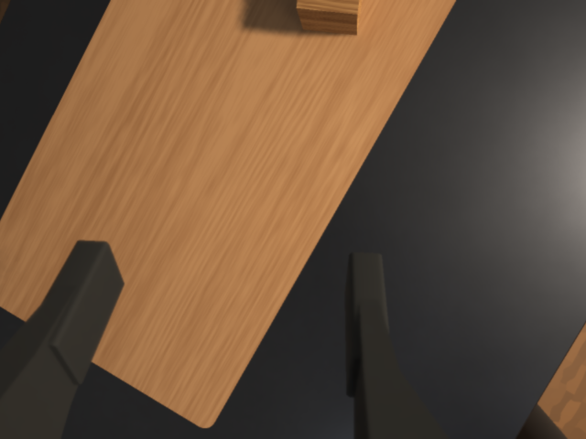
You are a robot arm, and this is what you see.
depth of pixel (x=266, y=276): 37 centimetres.
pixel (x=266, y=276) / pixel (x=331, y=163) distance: 10 centimetres.
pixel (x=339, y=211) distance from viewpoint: 36 centimetres.
